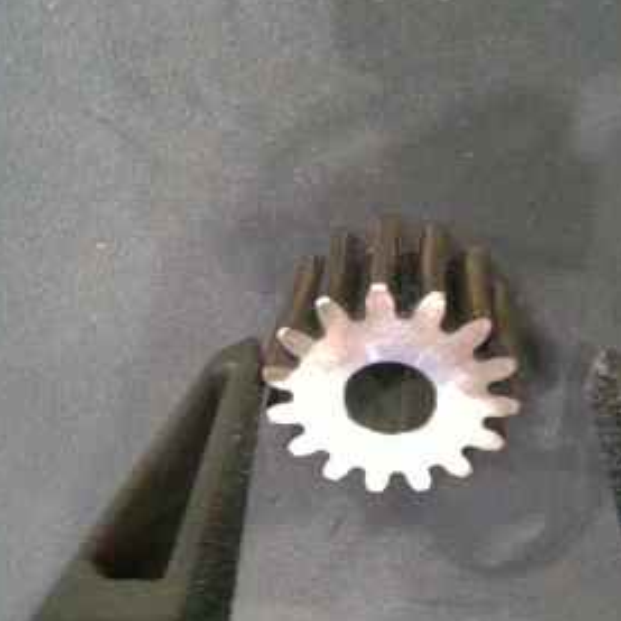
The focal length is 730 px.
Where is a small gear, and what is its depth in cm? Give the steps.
Location: (388, 359)
Opposite edges: (264, 362), (515, 349)
Span in pixels = √((515 − 264)² + (362 − 349)²) = 251 px
Real span ≈ 3.9 cm
Depth = focal length × real span / span in pixels = 730 × 3.9 / 251 = 11.3 cm
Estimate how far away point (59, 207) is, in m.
0.127
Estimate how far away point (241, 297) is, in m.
0.136
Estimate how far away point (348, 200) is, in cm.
12.3
